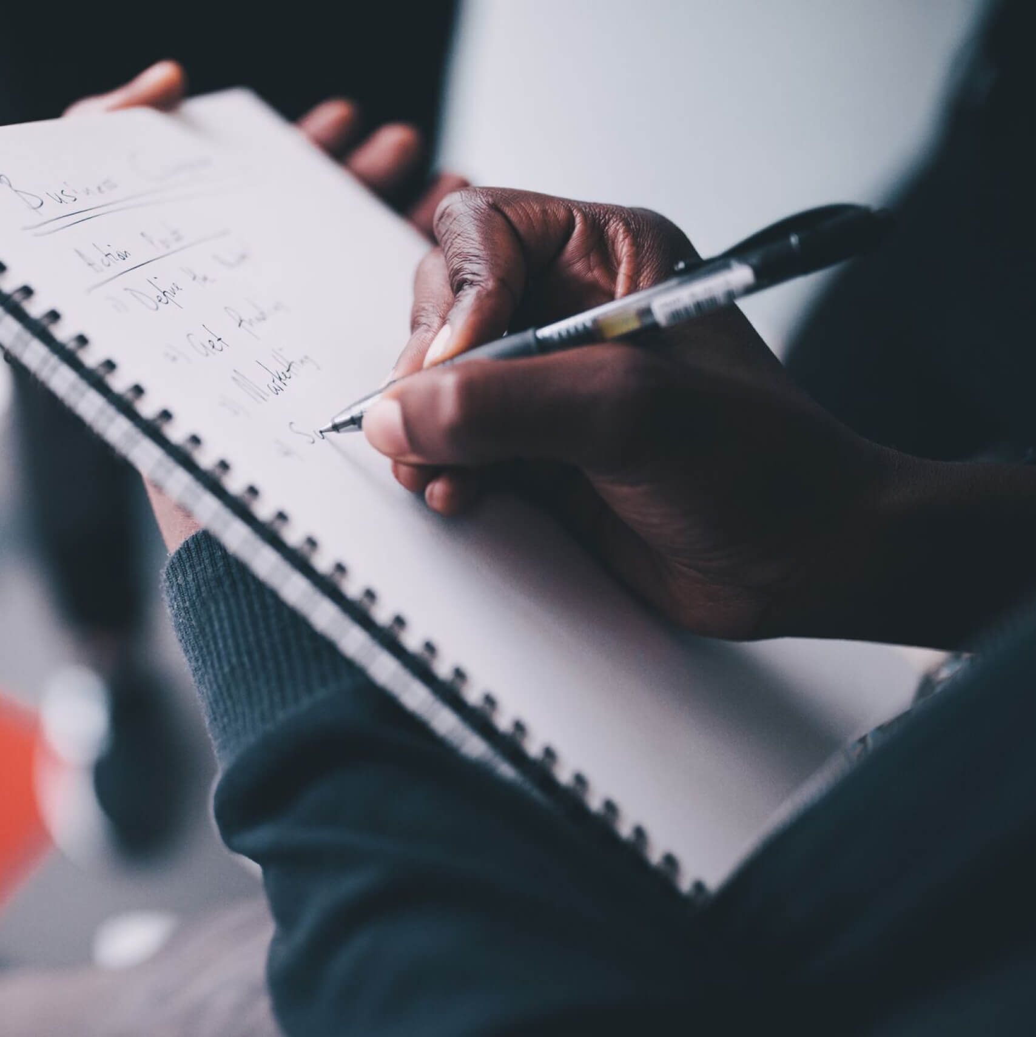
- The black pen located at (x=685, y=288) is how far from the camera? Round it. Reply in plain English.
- 17 cm, roughly.
